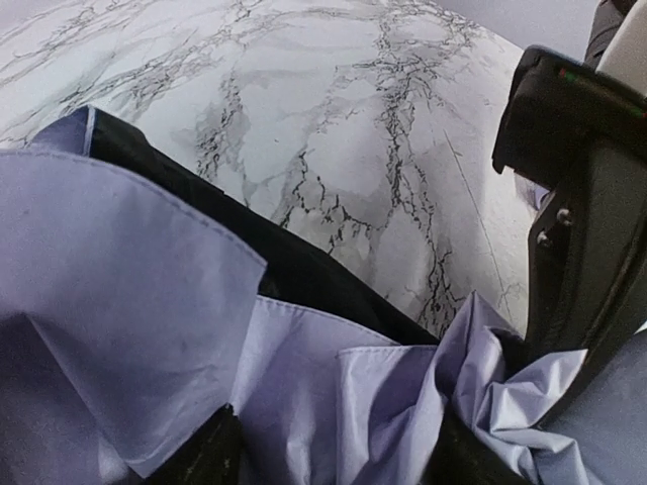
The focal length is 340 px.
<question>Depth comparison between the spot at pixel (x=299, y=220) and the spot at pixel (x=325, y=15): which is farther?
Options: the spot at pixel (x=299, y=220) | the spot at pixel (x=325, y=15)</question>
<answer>the spot at pixel (x=325, y=15)</answer>
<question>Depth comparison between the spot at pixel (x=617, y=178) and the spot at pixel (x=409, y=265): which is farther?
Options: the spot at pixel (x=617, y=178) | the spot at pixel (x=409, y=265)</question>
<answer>the spot at pixel (x=409, y=265)</answer>
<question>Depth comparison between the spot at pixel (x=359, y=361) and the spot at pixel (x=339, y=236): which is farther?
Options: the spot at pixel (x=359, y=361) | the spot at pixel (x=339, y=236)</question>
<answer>the spot at pixel (x=339, y=236)</answer>
